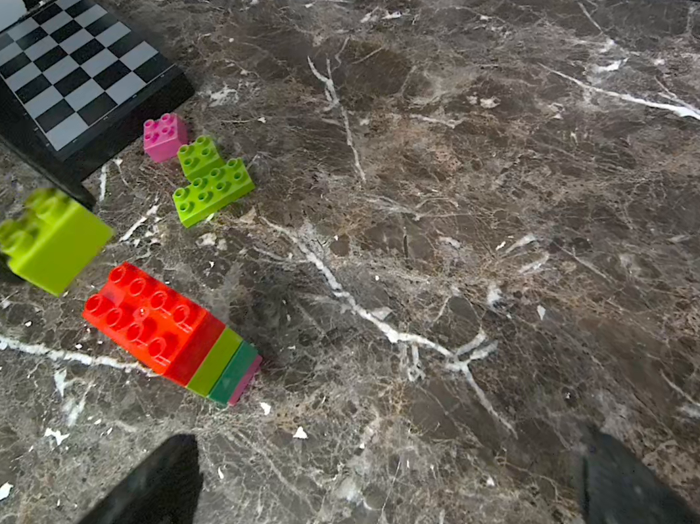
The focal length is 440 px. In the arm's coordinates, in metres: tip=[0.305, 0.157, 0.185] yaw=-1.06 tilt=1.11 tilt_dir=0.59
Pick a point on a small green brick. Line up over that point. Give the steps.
Small green brick: pixel (201, 156)
Spot straight below the gripper: (438, 512)
Offset right in the image ≈ -0.183 m
Offset up in the image ≈ 0.233 m
Image right, in the arm's axes = (cos(yaw), sin(yaw)) = (cos(-1.06), sin(-1.06)) = (0.489, -0.872)
Image up, in the arm's axes = (-sin(yaw), cos(yaw)) = (0.872, 0.489)
Move = offset right × image right + offset up × image up = -0.183 × (0.489, -0.872) + 0.233 × (0.872, 0.489) = (0.114, 0.274) m
Target = tip + move = (0.305, 0.157) + (0.114, 0.274) = (0.419, 0.431) m
Distance to move = √(0.114² + 0.274²) = 0.297 m
Already lined up (within 0.02 m)? 0.297 ≥ 0.02, so no
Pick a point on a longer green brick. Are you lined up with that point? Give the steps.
Longer green brick: pixel (214, 194)
Spot straight below the gripper: (438, 512)
Offset right in the image ≈ -0.171 m
Offset up in the image ≈ 0.205 m
Image right, in the arm's axes = (cos(yaw), sin(yaw)) = (cos(-1.06), sin(-1.06)) = (0.489, -0.872)
Image up, in the arm's axes = (-sin(yaw), cos(yaw)) = (0.872, 0.489)
Move = offset right × image right + offset up × image up = -0.171 × (0.489, -0.872) + 0.205 × (0.872, 0.489) = (0.095, 0.249) m
Target = tip + move = (0.305, 0.157) + (0.095, 0.249) = (0.400, 0.406) m
Distance to move = √(0.095² + 0.249²) = 0.267 m
Lined up (within 0.02 m)? 0.267 ≥ 0.02, so no
